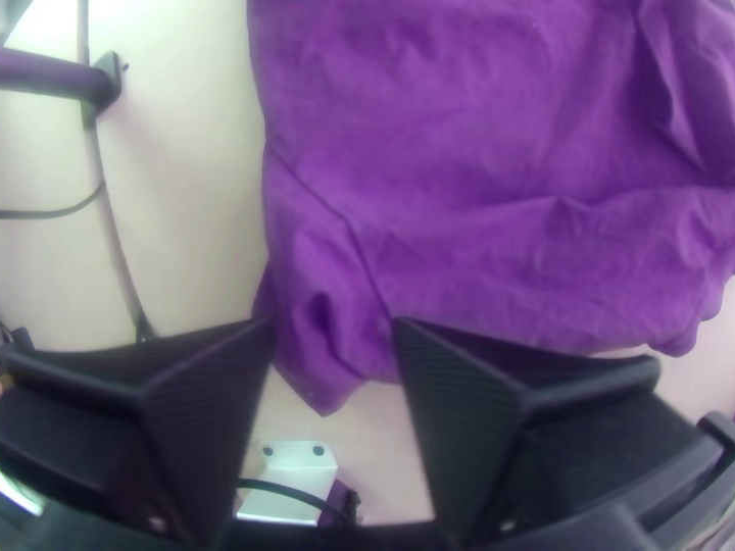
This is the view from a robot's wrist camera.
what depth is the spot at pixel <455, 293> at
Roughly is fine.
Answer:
131 millimetres
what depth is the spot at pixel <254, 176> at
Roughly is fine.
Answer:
178 millimetres
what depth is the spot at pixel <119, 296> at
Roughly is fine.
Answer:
219 millimetres
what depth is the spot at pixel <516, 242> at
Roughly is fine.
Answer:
131 millimetres
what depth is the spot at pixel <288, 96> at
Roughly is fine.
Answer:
133 millimetres
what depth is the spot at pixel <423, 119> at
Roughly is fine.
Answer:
133 millimetres
